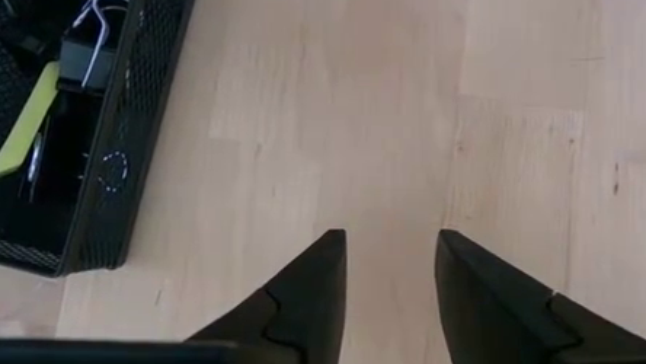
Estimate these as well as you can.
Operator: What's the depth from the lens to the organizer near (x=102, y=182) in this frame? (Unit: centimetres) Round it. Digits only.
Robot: 16
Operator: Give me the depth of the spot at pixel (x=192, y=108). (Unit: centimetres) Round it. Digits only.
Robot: 19
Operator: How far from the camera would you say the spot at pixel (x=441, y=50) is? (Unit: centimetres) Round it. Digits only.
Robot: 18
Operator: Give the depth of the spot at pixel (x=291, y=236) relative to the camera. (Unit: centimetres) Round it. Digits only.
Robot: 18
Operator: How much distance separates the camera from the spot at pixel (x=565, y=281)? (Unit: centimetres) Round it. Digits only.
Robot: 17
